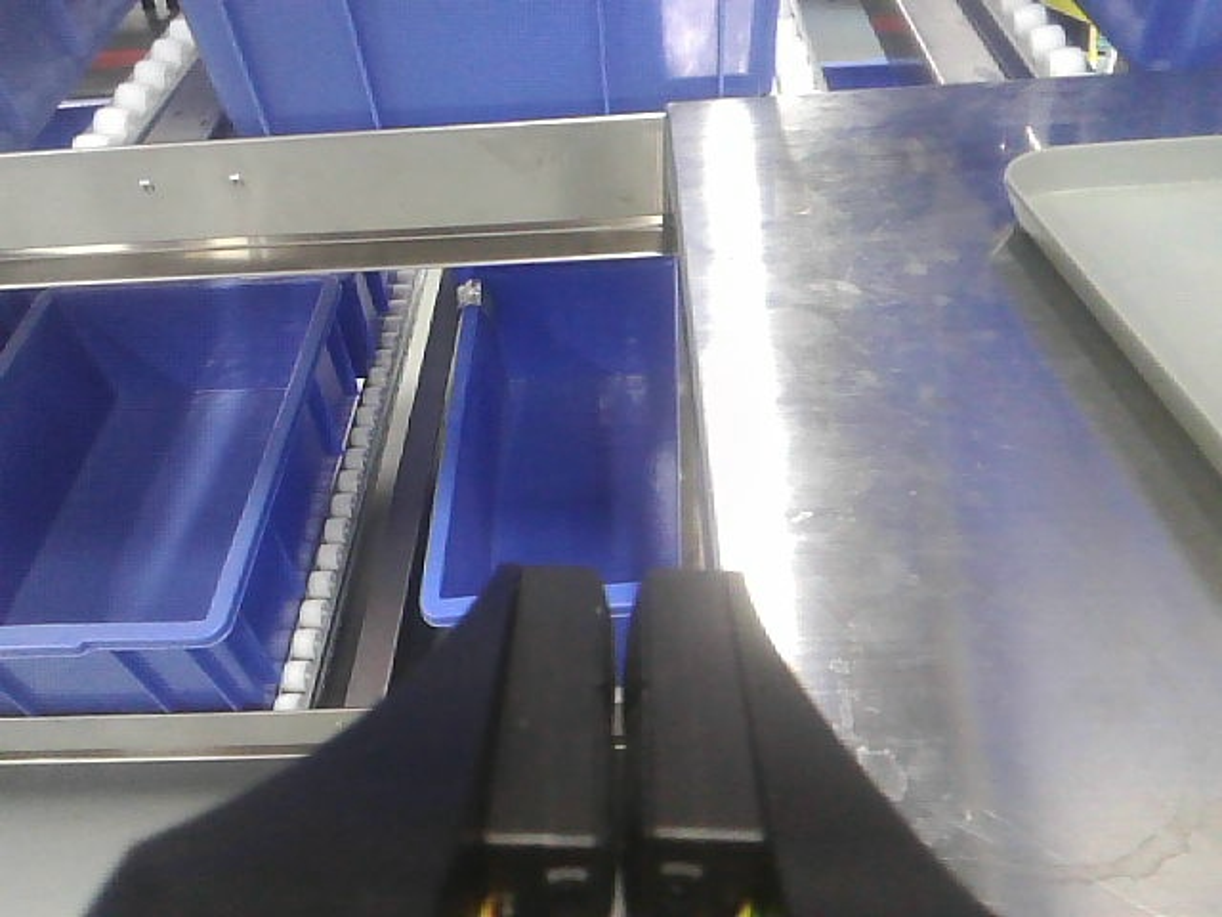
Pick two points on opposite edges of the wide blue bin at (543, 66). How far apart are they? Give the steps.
Real size ~ 31.2 cm
Edges: (209, 66), (774, 66)
Size in pixels = 774 - 209 = 565 px
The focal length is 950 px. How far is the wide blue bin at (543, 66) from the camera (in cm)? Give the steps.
Depth = focal length * real size / size in pixels = 950 * 31.2 / 565 = 52.5 cm
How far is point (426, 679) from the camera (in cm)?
9.2
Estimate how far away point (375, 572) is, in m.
0.961
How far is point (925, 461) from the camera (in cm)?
27.7
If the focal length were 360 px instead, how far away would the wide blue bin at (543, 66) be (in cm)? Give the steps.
Depth = focal length * real size / size in pixels = 360 * 31.2 / 565 = 19.9 cm
